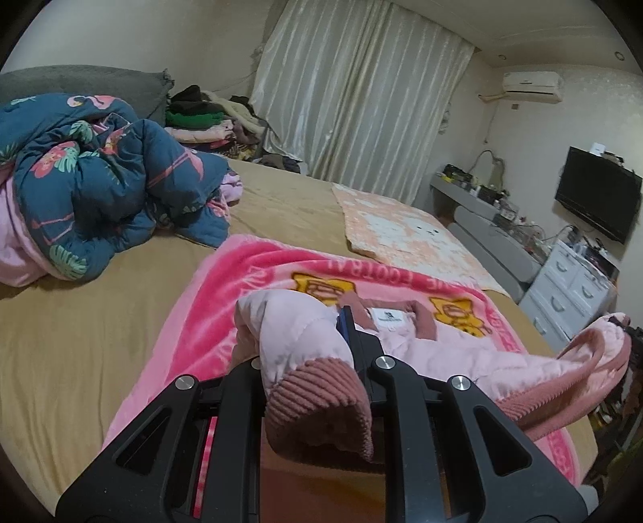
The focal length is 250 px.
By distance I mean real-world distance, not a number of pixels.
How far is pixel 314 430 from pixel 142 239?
2.248 feet

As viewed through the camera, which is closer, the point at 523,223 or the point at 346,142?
the point at 523,223

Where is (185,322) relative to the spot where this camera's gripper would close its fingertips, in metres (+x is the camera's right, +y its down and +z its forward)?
(-0.248, 0.086, 0.263)

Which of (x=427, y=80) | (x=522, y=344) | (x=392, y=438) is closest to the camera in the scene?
(x=392, y=438)

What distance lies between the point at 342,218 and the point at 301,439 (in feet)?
3.458

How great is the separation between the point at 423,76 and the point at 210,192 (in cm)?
269.1

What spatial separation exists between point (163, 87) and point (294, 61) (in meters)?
1.382

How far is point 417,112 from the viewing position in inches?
89.84

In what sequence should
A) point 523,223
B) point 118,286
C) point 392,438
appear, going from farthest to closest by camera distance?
point 523,223
point 118,286
point 392,438

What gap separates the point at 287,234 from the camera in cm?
82.1

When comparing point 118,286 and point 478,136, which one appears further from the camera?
point 478,136

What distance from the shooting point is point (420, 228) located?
4.273 ft

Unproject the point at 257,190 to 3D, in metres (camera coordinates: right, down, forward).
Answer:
(-0.297, -0.309, 1.122)

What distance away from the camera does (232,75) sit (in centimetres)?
201.2

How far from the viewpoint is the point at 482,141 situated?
234.0cm

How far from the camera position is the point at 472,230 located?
6.426 ft

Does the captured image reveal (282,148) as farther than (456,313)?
Yes

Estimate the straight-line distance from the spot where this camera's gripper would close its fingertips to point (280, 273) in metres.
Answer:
0.458

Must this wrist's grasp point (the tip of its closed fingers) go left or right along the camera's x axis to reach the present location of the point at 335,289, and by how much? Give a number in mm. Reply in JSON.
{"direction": "right", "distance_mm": 37}

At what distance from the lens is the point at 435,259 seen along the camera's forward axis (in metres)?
0.967

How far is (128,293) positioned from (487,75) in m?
3.800

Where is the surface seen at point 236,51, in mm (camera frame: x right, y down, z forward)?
(-909, -2217, 1895)

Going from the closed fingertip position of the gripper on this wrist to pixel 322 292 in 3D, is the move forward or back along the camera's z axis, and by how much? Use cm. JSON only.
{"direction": "forward", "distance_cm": 44.8}

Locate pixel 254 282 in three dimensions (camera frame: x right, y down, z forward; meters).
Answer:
(-0.145, 0.058, 0.533)

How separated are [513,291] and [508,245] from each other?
38.2cm

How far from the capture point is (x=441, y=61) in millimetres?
1911

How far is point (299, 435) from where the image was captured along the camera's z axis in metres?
0.063
